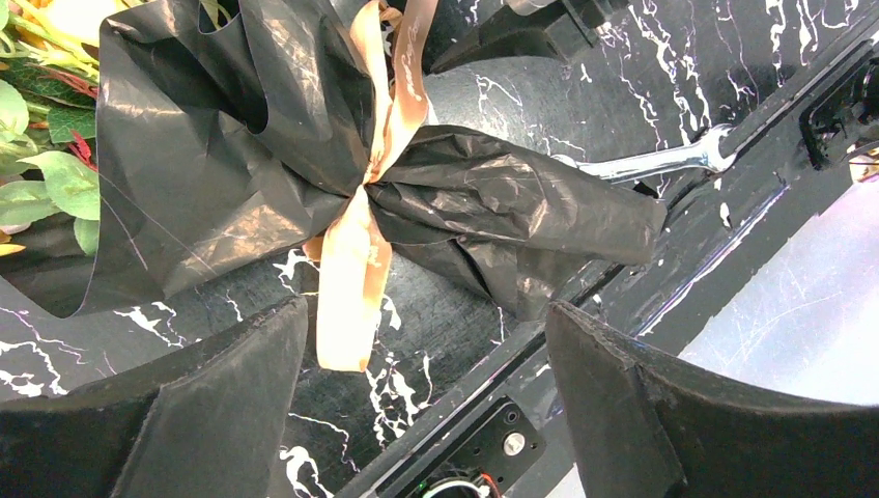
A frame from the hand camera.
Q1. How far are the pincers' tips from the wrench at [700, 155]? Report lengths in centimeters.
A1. 36.4 centimeters

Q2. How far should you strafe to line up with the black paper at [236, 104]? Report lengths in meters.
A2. left 0.084 meters

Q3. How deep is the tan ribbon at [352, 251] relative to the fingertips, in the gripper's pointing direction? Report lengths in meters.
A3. 0.080 meters

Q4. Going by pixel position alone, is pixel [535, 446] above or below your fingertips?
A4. below

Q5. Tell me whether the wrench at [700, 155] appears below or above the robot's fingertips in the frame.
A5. above

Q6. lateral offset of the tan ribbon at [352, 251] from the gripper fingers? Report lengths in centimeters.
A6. left 4.2 centimeters

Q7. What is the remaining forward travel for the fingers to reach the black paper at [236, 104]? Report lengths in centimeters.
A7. 9.5 centimeters

